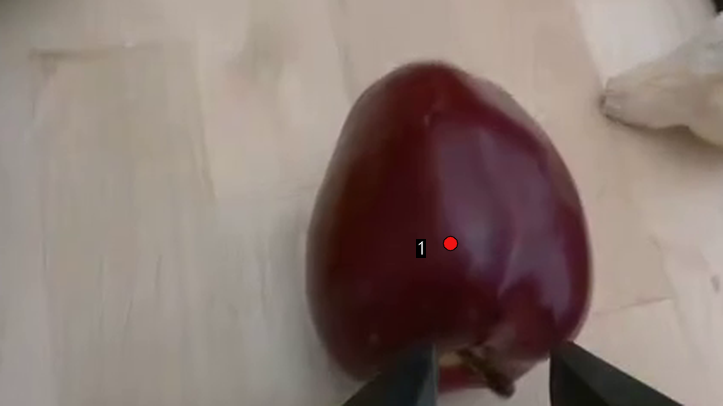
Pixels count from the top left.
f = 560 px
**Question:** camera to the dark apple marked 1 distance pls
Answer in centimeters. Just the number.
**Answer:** 11

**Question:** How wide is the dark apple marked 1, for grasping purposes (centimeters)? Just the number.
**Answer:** 6

